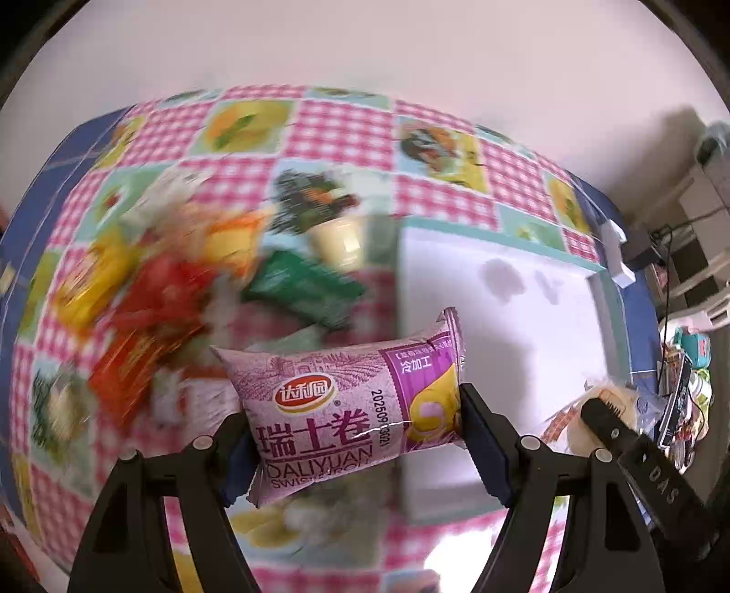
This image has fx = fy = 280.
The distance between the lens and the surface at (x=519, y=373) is 214 millimeters.
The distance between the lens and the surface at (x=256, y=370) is 75 millimeters.
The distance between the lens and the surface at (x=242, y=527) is 141 millimeters.
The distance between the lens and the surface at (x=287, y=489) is 71 millimeters.
